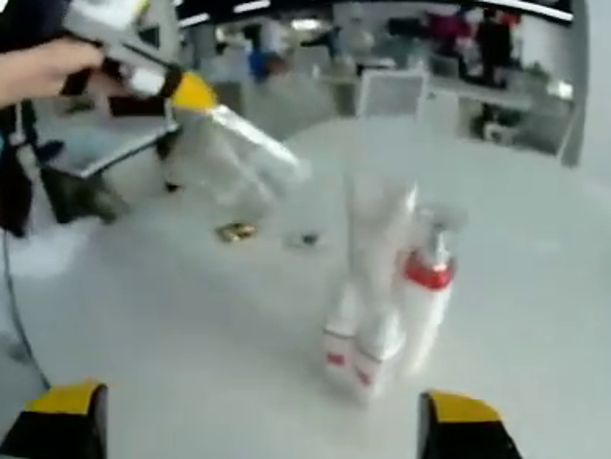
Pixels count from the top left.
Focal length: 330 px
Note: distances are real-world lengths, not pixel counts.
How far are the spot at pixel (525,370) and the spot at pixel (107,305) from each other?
approximately 516 mm

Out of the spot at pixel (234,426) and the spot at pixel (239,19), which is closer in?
the spot at pixel (234,426)

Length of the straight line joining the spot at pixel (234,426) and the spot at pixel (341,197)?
approximately 459 mm

